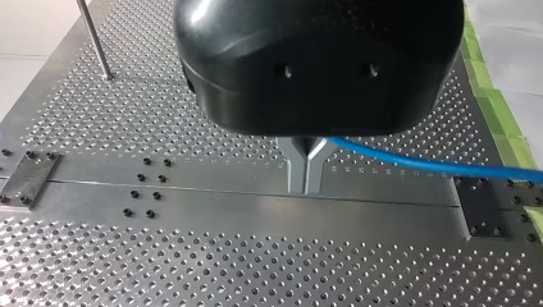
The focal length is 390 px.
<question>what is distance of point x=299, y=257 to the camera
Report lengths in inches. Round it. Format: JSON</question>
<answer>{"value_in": 19}</answer>
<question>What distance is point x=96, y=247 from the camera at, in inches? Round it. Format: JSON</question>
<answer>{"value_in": 19}</answer>
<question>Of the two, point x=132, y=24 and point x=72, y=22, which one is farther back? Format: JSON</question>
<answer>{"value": "point x=72, y=22"}</answer>
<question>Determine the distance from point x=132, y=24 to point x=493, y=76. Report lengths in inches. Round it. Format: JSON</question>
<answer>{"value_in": 29}</answer>
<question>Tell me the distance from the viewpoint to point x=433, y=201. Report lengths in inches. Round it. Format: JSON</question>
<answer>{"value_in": 21}</answer>
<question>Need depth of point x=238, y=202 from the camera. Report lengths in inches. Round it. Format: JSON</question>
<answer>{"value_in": 21}</answer>
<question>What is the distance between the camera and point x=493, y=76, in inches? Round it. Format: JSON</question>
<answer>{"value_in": 29}</answer>
